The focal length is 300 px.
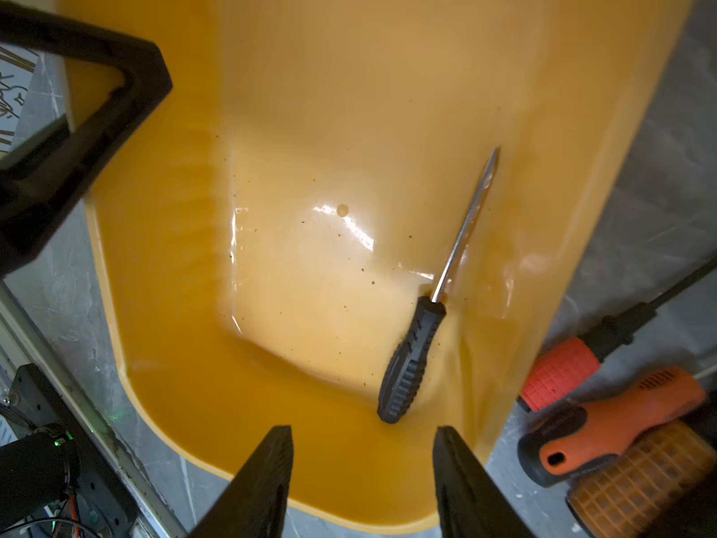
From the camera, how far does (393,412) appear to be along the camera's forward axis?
0.556 feet

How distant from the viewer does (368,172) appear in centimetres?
15.6

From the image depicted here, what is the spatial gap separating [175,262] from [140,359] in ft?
0.159

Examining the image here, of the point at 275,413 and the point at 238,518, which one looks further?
the point at 275,413

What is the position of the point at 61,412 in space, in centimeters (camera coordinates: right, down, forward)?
(-28.9, 13.0, 28.6)

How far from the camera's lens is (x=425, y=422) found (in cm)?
16.4

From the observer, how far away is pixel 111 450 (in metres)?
0.282

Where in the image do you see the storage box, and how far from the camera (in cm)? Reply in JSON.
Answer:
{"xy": [336, 117], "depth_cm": 15.3}

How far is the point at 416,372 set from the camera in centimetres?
16.2

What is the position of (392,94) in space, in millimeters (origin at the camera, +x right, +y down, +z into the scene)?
(16, -78, 145)

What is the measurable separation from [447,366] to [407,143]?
11.1 cm

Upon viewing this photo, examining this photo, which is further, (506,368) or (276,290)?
(276,290)

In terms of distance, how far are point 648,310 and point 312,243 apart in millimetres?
167

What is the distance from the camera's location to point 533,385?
0.490 feet

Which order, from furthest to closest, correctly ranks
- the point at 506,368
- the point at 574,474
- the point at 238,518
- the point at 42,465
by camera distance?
the point at 42,465
the point at 574,474
the point at 506,368
the point at 238,518

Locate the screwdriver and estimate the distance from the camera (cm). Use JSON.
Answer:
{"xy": [410, 364], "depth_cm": 16.1}

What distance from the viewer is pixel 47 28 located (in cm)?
8.9

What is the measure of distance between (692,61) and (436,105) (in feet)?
0.383

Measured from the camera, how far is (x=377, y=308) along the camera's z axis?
172 millimetres
